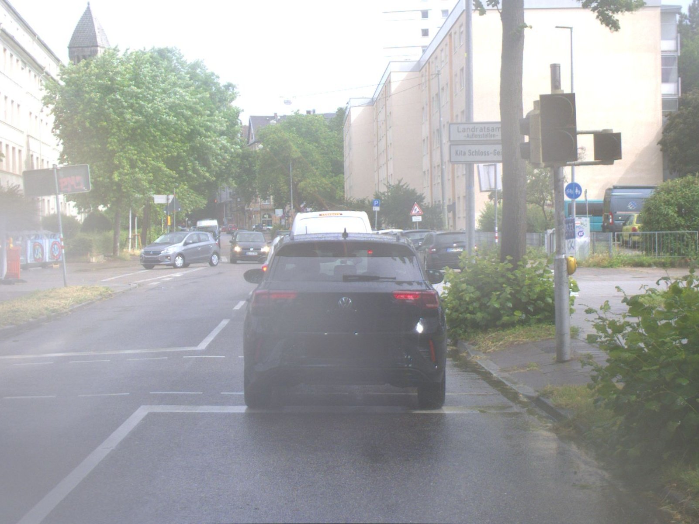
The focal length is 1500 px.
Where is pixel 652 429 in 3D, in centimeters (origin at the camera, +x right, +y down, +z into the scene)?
(187, 103, 925)

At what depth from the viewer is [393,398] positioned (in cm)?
1232

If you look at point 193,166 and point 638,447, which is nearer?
point 638,447

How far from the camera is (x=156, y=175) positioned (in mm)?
73706

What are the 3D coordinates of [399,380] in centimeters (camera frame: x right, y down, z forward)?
(41, 97, 1238)

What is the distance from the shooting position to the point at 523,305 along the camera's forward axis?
20.2 metres

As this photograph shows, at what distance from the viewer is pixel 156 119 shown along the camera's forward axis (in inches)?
2917

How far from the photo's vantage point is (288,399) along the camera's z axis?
40.8 feet

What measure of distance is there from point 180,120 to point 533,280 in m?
55.7

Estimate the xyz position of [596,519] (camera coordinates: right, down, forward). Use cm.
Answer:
(135, 139, 818)

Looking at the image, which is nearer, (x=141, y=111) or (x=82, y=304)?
(x=82, y=304)

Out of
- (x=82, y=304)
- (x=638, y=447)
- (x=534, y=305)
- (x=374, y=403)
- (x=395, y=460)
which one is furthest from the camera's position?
(x=82, y=304)

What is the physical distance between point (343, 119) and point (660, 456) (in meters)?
18.0

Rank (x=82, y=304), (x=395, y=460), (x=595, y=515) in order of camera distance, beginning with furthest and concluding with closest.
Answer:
1. (x=82, y=304)
2. (x=395, y=460)
3. (x=595, y=515)

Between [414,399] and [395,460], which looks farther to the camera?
[414,399]

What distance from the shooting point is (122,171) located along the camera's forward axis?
75755mm

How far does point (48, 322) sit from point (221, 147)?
50.6 metres

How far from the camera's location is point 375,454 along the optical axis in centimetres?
1057

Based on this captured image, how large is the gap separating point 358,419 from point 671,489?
4112 millimetres

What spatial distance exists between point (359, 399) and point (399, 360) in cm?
46

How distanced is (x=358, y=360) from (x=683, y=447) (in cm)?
379

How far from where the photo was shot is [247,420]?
12.5m

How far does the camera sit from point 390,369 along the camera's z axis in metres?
12.3
